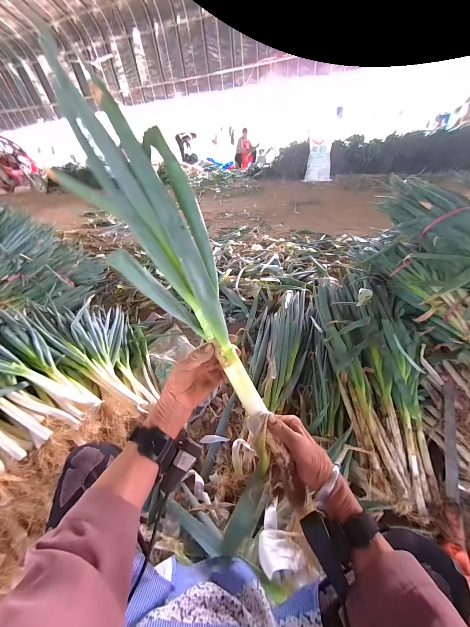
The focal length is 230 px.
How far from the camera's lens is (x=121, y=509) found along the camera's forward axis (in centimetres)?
27.7

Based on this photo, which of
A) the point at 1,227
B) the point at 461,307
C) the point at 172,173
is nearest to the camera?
the point at 172,173

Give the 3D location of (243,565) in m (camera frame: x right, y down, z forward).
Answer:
(0.017, 0.475, 0.426)

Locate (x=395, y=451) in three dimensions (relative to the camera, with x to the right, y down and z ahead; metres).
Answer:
(0.506, 0.434, 0.712)

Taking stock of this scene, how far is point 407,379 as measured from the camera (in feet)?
2.58

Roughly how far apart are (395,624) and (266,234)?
254.5 cm

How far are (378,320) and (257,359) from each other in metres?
0.53

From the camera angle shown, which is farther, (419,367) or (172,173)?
(419,367)

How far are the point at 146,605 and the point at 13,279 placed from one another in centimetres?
191.2

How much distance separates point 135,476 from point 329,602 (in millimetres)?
316

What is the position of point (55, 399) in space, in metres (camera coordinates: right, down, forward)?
(-0.698, 0.333, 0.875)

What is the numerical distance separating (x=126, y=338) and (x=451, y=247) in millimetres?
1534

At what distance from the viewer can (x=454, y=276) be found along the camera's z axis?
798 mm

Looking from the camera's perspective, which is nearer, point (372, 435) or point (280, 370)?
point (372, 435)

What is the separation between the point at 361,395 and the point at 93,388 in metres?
1.09

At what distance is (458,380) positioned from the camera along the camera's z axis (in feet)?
2.48

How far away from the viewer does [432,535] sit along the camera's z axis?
611 millimetres

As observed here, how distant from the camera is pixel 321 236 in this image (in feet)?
7.64

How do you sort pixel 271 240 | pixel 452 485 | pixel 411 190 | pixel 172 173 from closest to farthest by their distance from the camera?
pixel 172 173
pixel 452 485
pixel 411 190
pixel 271 240

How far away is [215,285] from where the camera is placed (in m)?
0.39

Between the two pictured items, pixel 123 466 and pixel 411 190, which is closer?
pixel 123 466

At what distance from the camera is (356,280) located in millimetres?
1076

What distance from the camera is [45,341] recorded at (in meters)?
0.98
